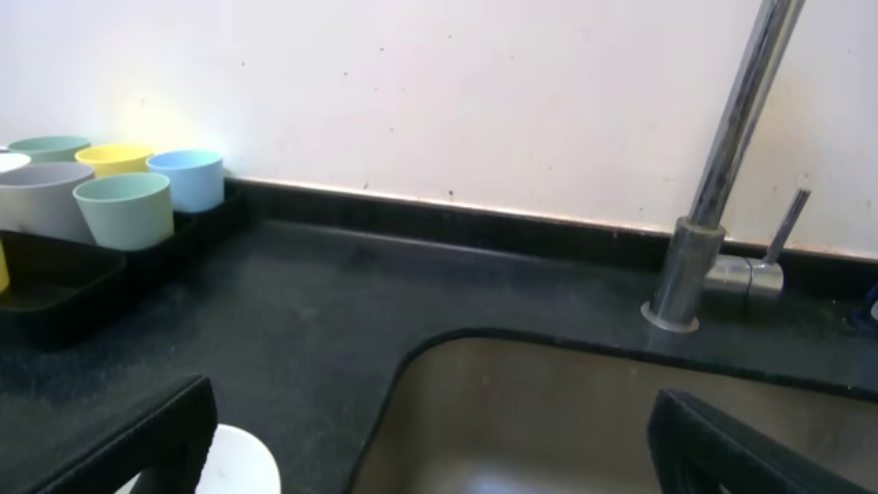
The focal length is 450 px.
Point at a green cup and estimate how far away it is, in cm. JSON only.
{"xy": [120, 217], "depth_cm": 38.1}
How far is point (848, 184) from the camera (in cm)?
41.0
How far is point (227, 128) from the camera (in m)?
0.515
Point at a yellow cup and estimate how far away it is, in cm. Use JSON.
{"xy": [114, 158], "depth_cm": 50.2}
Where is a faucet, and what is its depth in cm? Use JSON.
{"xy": [693, 272], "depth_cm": 35.5}
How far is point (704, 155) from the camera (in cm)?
42.6
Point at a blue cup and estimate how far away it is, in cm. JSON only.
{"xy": [190, 166], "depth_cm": 45.6}
